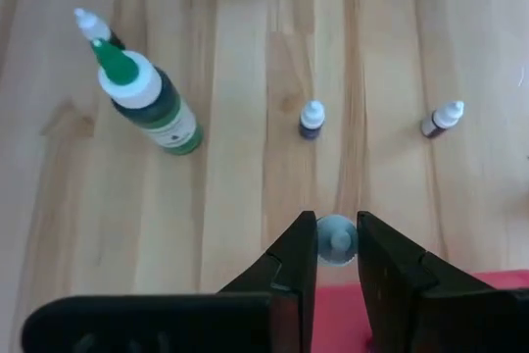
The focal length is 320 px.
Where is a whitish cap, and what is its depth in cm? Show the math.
Position in the image: (337, 239)
Edges: (336, 215), (336, 265)
Size in pixels = 265 − 215 = 50 px
Real size ≈ 1.7 cm
Distance = focal length × real size / size in pixels = 320 × 1.7 / 50 = 10.9 cm
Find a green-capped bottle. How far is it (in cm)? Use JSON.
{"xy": [146, 95], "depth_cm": 17.2}
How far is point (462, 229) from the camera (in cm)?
26.0
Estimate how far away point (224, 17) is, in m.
0.288
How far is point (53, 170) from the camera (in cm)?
24.5
